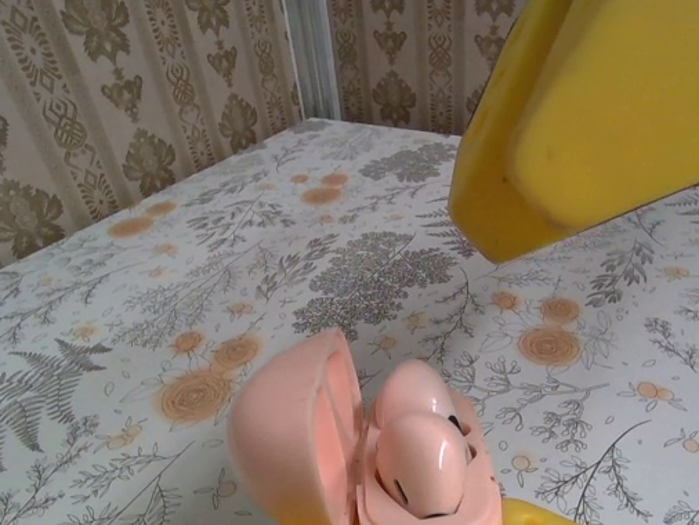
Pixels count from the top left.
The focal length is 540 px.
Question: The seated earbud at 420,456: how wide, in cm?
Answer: 1.3 centimetres

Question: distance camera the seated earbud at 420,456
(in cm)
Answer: 7.2 centimetres

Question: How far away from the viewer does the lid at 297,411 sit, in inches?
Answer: 2.7 inches

